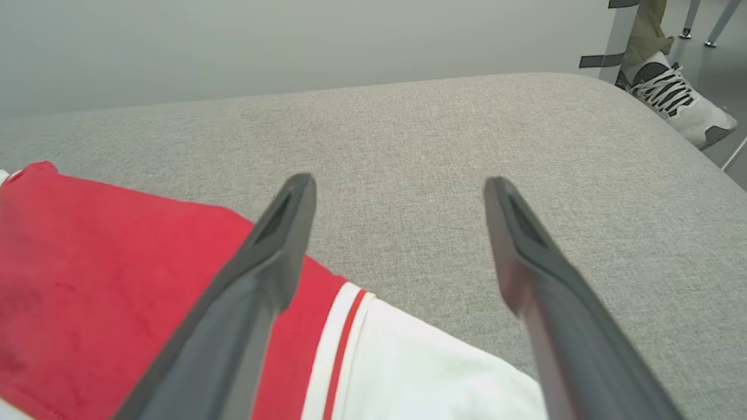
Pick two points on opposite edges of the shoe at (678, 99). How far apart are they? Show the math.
Real span: about 20.9 cm
Opposite edges: (639, 67), (723, 137)
Apparent span = sqrt((723 - 639)^2 + (137 - 67)^2) = 109 px
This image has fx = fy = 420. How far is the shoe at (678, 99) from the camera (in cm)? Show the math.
Distance = focal length * real span / apparent span = 420 * 20.9 / 109 = 80.5 cm
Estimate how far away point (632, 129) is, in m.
0.387
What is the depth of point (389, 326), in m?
0.210
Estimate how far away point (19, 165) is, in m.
0.358
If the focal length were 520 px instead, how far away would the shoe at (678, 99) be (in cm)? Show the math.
Distance = focal length * real span / apparent span = 520 * 20.9 / 109 = 99.7 cm
